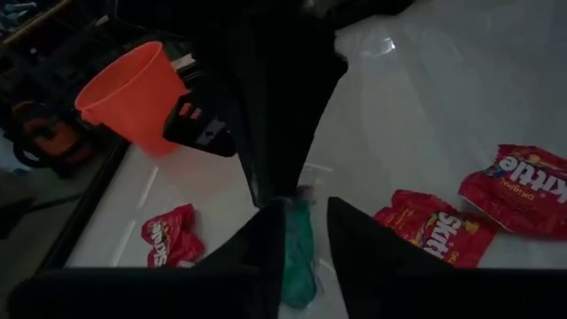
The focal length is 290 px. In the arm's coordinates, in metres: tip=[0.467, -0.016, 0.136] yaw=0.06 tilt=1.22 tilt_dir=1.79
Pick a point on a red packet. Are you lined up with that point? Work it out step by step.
Red packet: pixel (516, 190)
Spot straight below the gripper: below the image
Offset right in the image: about 0.106 m
Offset up in the image: about 0.053 m
Image right, in the arm's axes = (cos(yaw), sin(yaw)) = (cos(0.06), sin(0.06)) = (0.998, 0.060)
Image up, in the arm's axes = (-sin(yaw), cos(yaw)) = (-0.060, 0.998)
Move = offset right * image right + offset up * image up = 0.106 * (0.998, 0.060) + 0.053 * (-0.060, 0.998) = (0.103, 0.059) m
Goal = tip + move = (0.467, -0.016) + (0.103, 0.059) = (0.570, 0.043) m
Length of the move = sqrt(0.103^2 + 0.059^2) = 0.119 m
Lined up (within 0.02 m)? 0.119 >= 0.02, so no
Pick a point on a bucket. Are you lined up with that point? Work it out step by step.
Bucket: pixel (127, 100)
Spot straight below the gripper: below the image
Offset right in the image: about -0.233 m
Offset up in the image: about 0.252 m
Image right, in the arm's axes = (cos(yaw), sin(yaw)) = (cos(0.06), sin(0.06)) = (0.998, 0.060)
Image up, in the arm's axes = (-sin(yaw), cos(yaw)) = (-0.060, 0.998)
Move = offset right * image right + offset up * image up = -0.233 * (0.998, 0.060) + 0.252 * (-0.060, 0.998) = (-0.248, 0.238) m
Goal = tip + move = (0.467, -0.016) + (-0.248, 0.238) = (0.219, 0.222) m
Length of the move = sqrt((-0.248)^2 + 0.238^2) = 0.344 m
Lined up (within 0.02 m)? 0.344 >= 0.02, so no
